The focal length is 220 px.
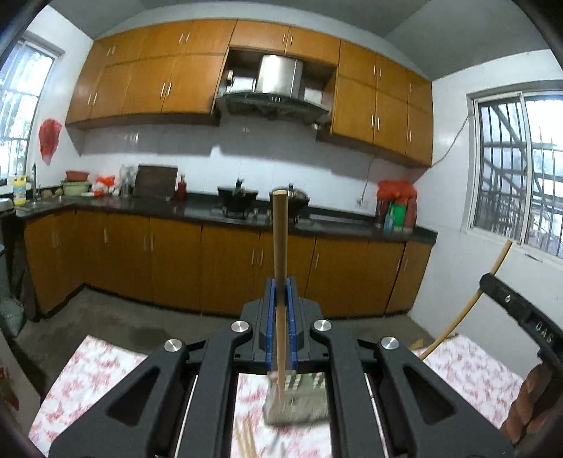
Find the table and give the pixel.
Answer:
(98, 373)

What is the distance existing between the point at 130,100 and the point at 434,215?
284.2 cm

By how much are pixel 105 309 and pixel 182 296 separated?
2.244 feet

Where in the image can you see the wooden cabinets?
(211, 260)

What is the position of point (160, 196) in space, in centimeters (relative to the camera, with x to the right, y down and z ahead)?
(-105.4, -28.8, 169.3)

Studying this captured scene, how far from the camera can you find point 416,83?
1491mm

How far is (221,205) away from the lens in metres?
1.764

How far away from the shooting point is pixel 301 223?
62.61 inches

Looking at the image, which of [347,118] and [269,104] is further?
[347,118]

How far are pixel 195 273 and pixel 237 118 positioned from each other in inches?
53.00

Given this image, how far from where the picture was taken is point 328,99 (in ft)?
5.191

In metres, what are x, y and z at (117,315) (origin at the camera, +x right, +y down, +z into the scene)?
(-1.196, 0.633, 1.161)

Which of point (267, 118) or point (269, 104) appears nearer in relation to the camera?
point (269, 104)

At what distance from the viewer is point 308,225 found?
1.540 metres

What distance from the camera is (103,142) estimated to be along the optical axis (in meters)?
1.544

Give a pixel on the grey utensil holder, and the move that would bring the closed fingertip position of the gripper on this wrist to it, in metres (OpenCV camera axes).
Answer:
(299, 404), offset (0.029, 0.236, 0.122)

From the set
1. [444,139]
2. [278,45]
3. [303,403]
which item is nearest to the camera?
[303,403]

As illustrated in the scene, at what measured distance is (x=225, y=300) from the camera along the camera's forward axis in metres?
1.459

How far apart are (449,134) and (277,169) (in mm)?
1697

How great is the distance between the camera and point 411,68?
1.455m

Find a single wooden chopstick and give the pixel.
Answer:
[280, 247]
